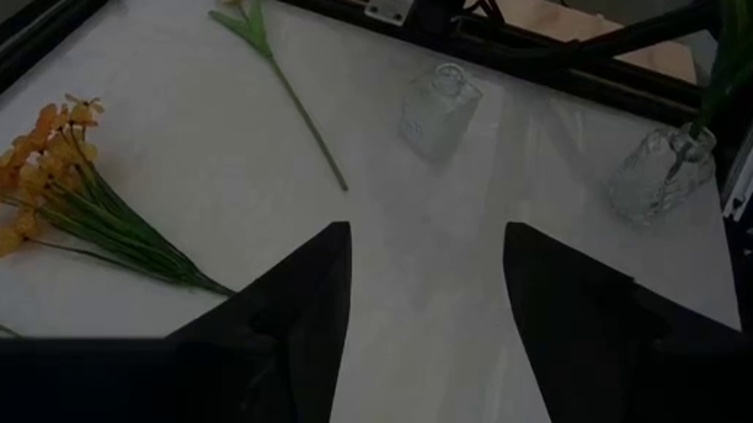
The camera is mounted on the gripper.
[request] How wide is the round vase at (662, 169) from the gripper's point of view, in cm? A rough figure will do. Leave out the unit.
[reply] 7
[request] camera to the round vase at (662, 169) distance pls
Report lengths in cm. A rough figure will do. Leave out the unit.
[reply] 43
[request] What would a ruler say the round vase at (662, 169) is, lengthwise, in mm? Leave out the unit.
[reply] 112
